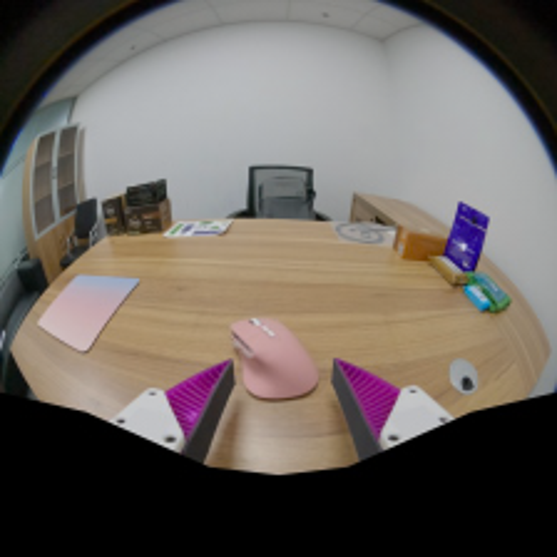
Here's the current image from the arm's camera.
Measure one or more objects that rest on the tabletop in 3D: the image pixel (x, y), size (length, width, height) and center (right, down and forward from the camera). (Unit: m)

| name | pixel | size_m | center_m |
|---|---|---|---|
| pink computer mouse | [274, 364] | [0.101, 0.075, 0.037] | [-0.007, 0.087, 0.234] |

